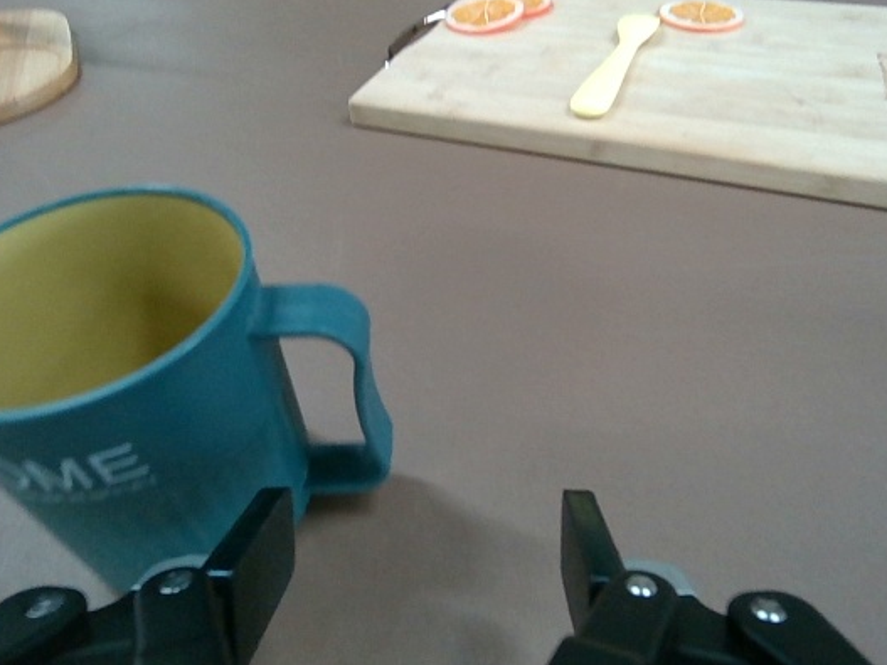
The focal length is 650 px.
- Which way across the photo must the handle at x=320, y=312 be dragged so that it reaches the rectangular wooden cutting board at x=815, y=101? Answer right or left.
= right
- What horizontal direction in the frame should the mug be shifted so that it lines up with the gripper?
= right
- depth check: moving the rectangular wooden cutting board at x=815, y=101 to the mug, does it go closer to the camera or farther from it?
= closer
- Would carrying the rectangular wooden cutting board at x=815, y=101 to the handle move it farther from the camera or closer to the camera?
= closer
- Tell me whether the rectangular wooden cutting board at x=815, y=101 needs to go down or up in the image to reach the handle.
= down
